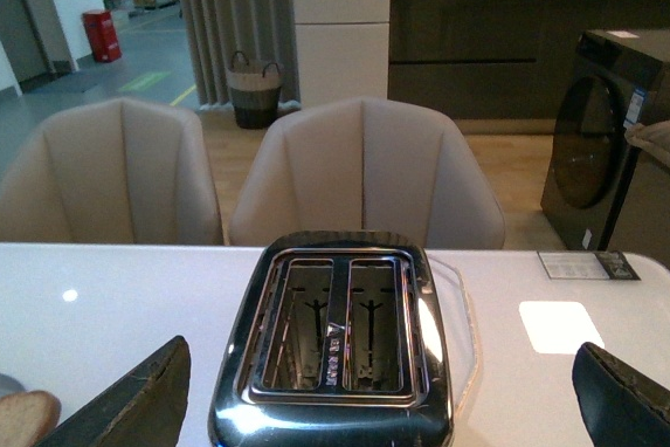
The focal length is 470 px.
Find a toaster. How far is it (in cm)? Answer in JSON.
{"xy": [331, 433], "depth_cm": 26.5}
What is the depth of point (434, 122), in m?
0.877
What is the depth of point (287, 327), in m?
0.378
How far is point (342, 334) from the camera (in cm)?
33.0
